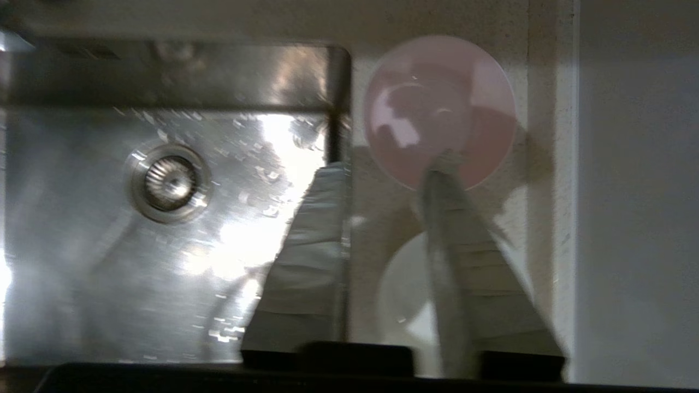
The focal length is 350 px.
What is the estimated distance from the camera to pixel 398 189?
311mm

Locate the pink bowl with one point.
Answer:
[439, 112]

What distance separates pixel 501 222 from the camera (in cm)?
30.2

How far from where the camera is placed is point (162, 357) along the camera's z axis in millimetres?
483
